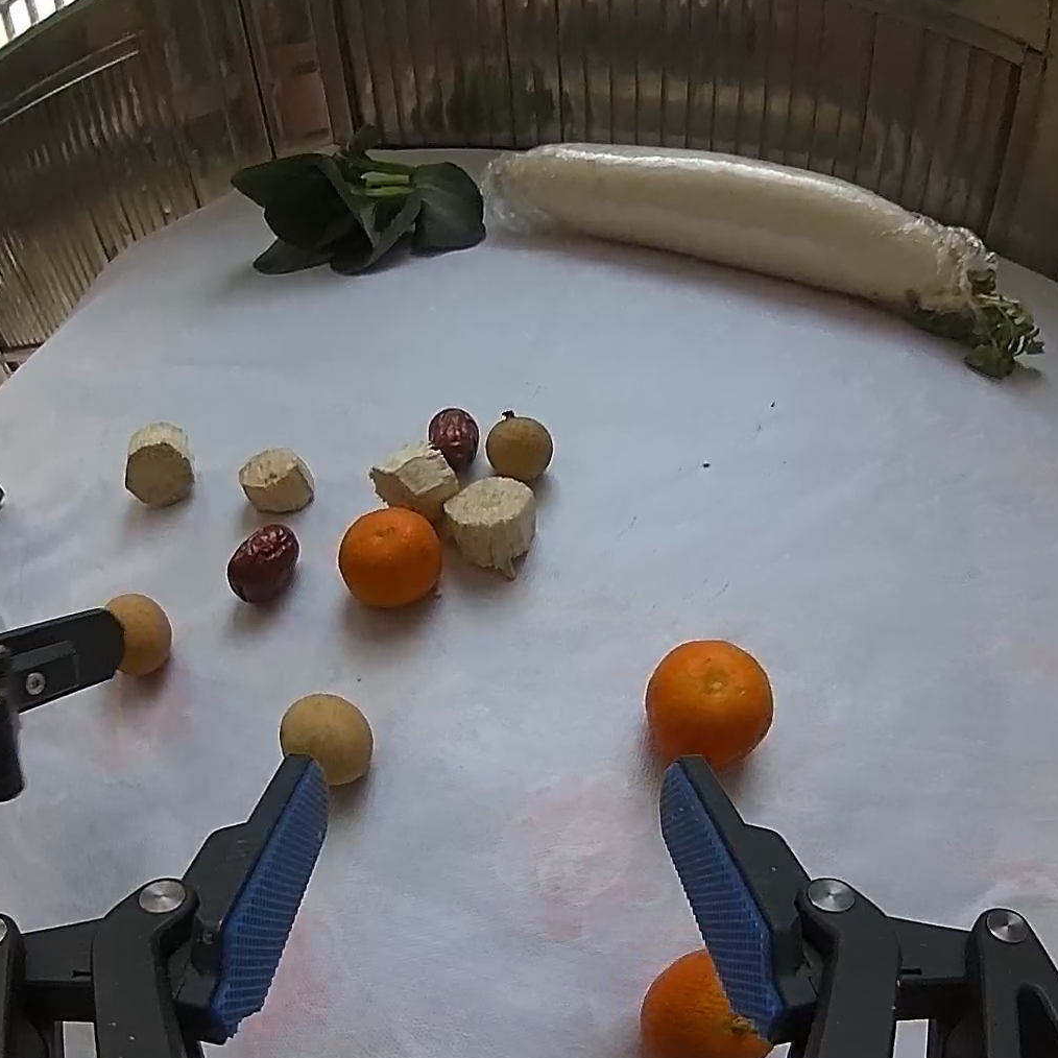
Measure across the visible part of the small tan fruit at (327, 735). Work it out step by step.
Real size: about 2.6 cm
Edge pixels: (289, 707), (370, 766)
Size in pixels = sqrt((370 - 289)^2 + (766 - 707)^2) = 100 px
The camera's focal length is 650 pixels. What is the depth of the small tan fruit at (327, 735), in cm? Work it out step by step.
Distance = focal length * real size / size in pixels = 650 * 2.6 / 100 = 16.9 cm
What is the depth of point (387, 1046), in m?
0.129
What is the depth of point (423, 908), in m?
0.150
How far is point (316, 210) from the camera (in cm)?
36.4
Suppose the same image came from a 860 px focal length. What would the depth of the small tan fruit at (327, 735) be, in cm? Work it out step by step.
Distance = focal length * real size / size in pixels = 860 * 2.6 / 100 = 22.4 cm
